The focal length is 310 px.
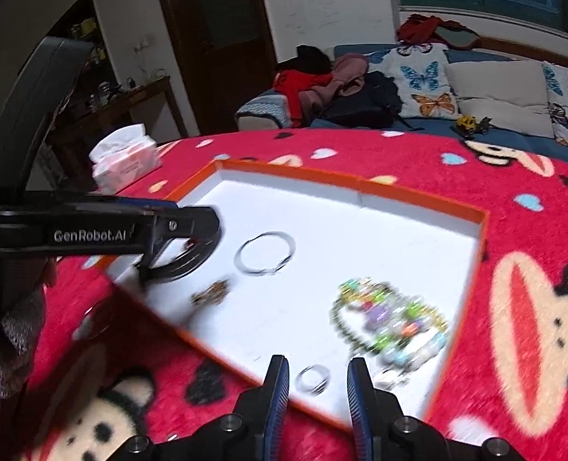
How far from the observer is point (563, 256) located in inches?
7.09

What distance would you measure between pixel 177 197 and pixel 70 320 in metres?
0.181

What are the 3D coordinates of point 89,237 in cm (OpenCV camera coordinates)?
(-8.3, -0.1, 11.2)

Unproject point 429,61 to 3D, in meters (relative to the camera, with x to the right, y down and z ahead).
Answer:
(0.730, -0.946, 1.336)

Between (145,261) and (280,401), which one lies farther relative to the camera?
(145,261)

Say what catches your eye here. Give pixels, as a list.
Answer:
- small ring (314,378)

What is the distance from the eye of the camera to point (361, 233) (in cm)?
25.4

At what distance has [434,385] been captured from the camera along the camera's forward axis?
141mm

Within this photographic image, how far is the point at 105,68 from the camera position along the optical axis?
2.455m

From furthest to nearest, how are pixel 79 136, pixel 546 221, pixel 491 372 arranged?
pixel 79 136
pixel 546 221
pixel 491 372

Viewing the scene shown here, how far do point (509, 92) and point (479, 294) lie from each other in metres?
1.637

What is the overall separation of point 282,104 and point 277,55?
0.865m

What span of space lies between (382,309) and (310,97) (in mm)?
1357

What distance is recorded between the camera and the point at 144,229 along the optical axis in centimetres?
13.1

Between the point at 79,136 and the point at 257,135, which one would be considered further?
the point at 79,136

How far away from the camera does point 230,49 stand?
2116 millimetres

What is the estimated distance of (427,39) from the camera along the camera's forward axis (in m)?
1.390

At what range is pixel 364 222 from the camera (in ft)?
0.868
